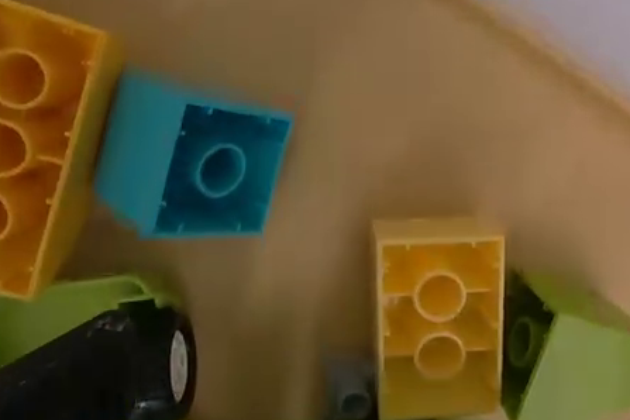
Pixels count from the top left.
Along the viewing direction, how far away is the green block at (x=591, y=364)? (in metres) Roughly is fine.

Around 0.14 metres

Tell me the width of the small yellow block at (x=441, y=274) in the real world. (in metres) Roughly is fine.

Around 0.03 metres

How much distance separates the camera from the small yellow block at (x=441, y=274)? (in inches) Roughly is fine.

Around 5 inches

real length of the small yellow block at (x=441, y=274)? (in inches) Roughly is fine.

Around 2 inches

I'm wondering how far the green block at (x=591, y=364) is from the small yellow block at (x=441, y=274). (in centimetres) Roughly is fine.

Around 4 centimetres

